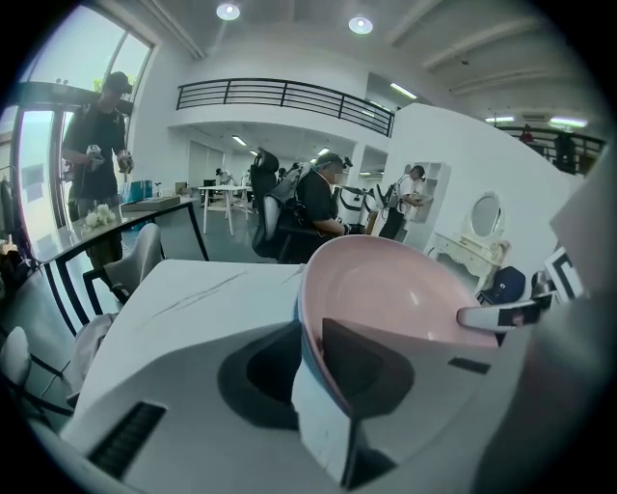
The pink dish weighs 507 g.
Question: Depth comparison between pixel 228,227 and the pink plate at 386,288: which is farther?
Answer: Pixel 228,227.

Question: How far into the scene is pixel 240,222, counting from the camera? Spell it out.
Answer: Ten feet.

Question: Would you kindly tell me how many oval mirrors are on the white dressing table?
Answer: There is one oval mirror on the dressing table.

Question: Report the depth value at pixel 300,124. Spell it out.
Answer: Ten feet.

Question: Which is closer to the camera if you compare pixel 226,227 and pixel 437,248?
Answer: Pixel 437,248.

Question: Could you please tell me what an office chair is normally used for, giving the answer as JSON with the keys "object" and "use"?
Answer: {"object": "office chair", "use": "sitting on while working at a desk"}

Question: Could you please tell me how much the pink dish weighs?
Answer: 507 g

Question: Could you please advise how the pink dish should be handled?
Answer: Gently, with a secure grip on the rim

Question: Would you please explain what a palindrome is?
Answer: A palindrome is a word or phrase that reads the same forwards and backwards.

